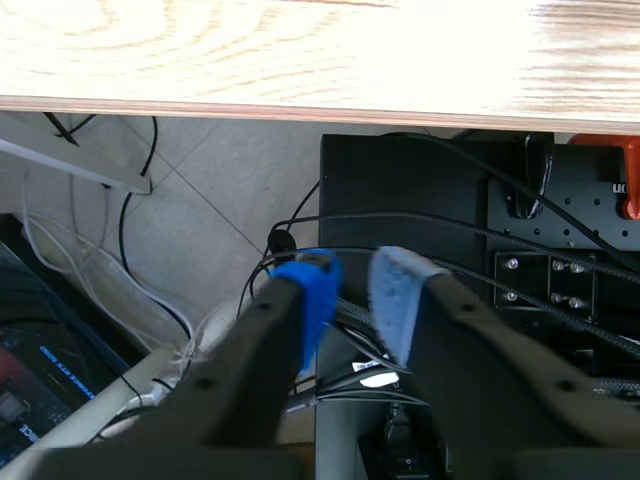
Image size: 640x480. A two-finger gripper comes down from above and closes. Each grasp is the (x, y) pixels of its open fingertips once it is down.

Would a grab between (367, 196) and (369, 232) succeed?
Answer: Yes

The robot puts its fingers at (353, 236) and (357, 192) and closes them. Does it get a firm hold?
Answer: Yes

